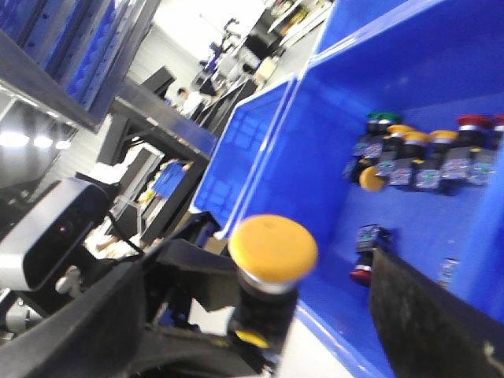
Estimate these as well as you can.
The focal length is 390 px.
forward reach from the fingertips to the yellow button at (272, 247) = 4.9 cm
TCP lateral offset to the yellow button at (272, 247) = 0.6 cm right
